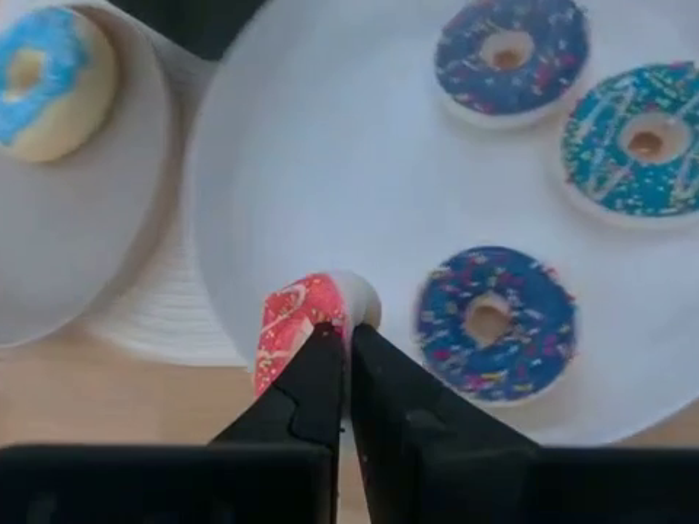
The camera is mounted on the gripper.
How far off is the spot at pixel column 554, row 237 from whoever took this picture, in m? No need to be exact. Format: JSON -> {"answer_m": 0.16}
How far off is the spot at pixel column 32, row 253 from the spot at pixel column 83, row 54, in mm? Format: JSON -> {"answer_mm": 108}
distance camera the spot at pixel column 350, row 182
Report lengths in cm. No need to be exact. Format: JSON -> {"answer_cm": 19}
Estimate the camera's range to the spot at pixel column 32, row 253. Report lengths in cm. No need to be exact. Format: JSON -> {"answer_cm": 24}
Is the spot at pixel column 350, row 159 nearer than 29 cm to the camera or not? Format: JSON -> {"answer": true}
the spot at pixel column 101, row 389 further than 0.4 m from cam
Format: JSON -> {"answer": false}
